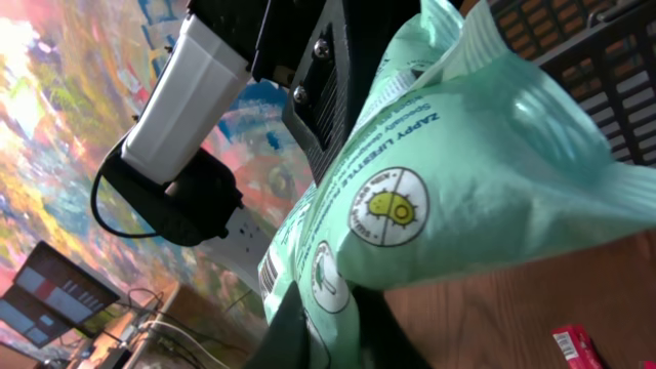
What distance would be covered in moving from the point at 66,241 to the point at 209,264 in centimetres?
71.5

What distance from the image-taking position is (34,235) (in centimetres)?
155.6

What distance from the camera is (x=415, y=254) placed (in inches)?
2.55

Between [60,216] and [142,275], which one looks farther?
[142,275]

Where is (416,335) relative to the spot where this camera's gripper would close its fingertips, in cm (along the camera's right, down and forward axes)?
(14.8, 21.1, 43.8)

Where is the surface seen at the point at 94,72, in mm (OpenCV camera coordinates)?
(-710, -342, 1016)

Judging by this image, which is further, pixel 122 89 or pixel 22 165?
pixel 22 165

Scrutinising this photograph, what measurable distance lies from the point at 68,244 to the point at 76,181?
454 millimetres

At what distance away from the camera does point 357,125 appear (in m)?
0.085

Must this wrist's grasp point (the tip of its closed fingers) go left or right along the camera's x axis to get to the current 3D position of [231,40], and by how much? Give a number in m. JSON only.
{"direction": "left", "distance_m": 0.063}

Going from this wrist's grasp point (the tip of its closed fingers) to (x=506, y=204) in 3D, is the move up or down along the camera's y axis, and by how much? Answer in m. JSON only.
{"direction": "up", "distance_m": 0.031}

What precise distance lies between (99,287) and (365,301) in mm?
1563

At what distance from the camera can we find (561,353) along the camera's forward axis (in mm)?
385

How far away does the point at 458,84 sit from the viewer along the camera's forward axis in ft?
0.234

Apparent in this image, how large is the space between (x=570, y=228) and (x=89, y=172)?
153.8cm

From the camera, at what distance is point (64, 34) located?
3.171ft

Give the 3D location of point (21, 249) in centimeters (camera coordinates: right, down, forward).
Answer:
(-151.0, 33.0, 163.6)

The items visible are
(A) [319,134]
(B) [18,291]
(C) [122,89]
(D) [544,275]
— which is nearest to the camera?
(A) [319,134]

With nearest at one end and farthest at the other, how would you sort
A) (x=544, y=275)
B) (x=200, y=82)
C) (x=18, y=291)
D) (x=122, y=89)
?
(x=200, y=82)
(x=544, y=275)
(x=122, y=89)
(x=18, y=291)

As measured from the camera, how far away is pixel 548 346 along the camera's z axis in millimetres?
397

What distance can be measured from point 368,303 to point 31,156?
65.24 inches

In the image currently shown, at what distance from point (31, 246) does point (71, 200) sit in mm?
500

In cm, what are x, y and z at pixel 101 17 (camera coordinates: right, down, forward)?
(-62.3, -46.2, 92.0)

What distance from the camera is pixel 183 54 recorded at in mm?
240

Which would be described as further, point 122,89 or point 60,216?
point 60,216

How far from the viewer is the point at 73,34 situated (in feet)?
3.154

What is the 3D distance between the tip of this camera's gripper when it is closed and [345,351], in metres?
0.024
